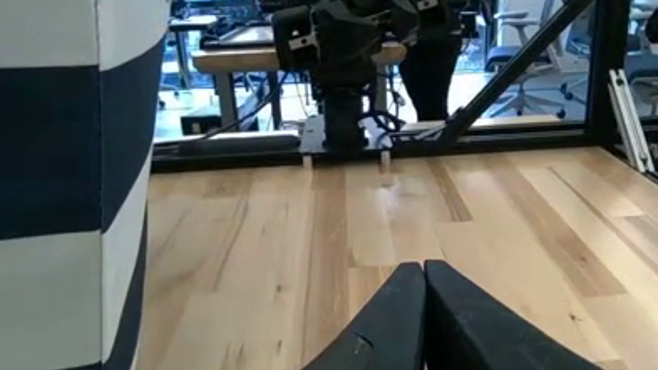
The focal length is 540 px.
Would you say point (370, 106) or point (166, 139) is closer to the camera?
point (370, 106)

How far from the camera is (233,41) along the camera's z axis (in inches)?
95.76

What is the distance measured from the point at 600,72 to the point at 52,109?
0.744 meters

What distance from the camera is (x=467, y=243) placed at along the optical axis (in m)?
0.522

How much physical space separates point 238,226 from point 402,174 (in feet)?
0.773

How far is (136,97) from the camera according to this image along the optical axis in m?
0.236

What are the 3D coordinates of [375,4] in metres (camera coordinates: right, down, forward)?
(0.053, -0.199, 0.596)

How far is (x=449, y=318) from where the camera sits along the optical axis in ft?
0.259

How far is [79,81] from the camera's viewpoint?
7.62 inches

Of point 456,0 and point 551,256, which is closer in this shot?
point 551,256

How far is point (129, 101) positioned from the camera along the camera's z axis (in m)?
0.230

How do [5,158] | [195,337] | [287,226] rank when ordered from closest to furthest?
[5,158] < [195,337] < [287,226]

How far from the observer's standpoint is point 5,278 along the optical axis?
0.707 feet

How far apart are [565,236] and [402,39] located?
0.265 meters

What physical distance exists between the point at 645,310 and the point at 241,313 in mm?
316

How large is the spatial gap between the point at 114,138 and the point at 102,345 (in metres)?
0.086

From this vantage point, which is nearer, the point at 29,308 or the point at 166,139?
the point at 29,308

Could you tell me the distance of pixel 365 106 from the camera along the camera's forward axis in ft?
2.553

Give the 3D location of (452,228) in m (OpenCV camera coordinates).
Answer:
(0.130, 0.045, 0.557)

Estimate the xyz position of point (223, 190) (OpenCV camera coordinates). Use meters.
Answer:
(-0.133, 0.007, 0.708)

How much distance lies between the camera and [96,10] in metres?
0.187

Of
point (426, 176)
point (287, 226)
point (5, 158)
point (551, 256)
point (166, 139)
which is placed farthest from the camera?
point (166, 139)

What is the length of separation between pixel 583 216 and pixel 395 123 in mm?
314
